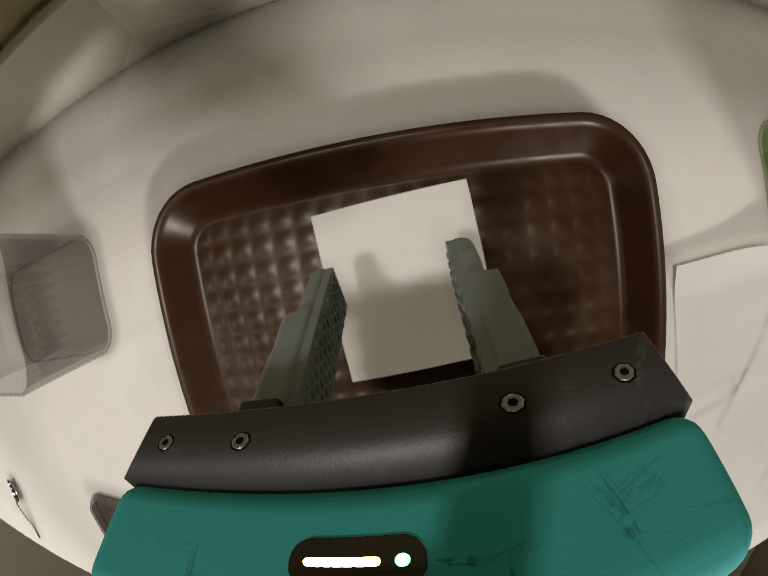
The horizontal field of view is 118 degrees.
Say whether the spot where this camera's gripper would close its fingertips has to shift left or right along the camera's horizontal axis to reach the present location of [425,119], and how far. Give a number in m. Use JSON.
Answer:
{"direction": "right", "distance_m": 0.019}

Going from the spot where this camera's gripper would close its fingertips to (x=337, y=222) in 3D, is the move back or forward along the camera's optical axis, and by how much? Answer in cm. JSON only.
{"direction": "forward", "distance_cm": 4.9}

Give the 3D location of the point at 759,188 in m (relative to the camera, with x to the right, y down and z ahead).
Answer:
(0.278, -0.074, 0.167)

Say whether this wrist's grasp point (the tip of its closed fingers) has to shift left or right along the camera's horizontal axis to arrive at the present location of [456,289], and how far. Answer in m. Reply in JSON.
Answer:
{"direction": "right", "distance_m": 0.020}

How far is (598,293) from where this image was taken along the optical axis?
19.3cm

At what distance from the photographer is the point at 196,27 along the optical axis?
0.193m

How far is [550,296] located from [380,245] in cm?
10.0

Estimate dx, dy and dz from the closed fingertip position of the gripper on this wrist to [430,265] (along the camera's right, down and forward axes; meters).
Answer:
(0.021, -0.007, 0.047)

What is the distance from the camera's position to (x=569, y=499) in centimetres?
3.9

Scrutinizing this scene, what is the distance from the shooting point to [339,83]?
0.640 ft

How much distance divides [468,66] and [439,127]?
0.178 ft

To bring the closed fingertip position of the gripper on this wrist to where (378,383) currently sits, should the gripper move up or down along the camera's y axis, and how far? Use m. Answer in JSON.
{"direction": "down", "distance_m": 0.062}

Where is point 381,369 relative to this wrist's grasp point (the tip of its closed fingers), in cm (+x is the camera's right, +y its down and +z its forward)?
(-0.6, 5.2, 5.7)

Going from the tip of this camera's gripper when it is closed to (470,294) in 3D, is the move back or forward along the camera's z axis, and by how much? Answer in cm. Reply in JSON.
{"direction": "back", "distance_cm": 4.4}

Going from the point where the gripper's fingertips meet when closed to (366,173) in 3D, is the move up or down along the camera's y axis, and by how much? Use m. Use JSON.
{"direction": "up", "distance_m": 0.056}

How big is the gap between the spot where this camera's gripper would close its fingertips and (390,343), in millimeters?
66

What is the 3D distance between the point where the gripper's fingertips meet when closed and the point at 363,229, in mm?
57

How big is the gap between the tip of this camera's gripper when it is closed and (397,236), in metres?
0.051

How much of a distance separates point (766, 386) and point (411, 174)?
33.5 centimetres

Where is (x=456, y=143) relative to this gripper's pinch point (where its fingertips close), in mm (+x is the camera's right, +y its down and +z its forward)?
(33, -68, 26)
